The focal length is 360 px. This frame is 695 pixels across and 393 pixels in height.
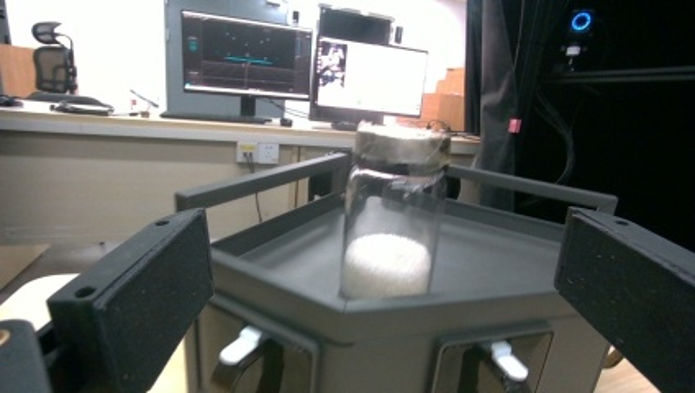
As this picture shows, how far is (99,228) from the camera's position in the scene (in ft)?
4.598

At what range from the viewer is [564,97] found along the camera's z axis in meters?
1.439

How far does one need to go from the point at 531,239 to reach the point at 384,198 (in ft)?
0.703

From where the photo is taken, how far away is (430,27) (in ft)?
11.768

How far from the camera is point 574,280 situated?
3.57 inches

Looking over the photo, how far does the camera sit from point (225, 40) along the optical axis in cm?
168.7

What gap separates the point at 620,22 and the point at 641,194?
2.030ft

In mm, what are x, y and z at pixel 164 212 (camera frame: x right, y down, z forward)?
(-755, 61, 1469)

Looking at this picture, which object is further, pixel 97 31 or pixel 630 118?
pixel 97 31

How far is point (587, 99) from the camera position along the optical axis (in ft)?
4.539

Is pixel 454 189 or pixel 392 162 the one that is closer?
pixel 392 162

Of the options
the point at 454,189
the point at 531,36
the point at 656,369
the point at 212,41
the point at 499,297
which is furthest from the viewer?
the point at 212,41

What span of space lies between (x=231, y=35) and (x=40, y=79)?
1491 mm

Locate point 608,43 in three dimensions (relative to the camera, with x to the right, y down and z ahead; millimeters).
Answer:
(956, -564, 1291)

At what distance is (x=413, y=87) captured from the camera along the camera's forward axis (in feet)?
6.386

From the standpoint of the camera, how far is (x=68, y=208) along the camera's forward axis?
1.346 meters

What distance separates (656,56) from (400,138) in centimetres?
146.3

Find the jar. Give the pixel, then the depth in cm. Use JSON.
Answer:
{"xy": [394, 216], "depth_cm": 22.6}
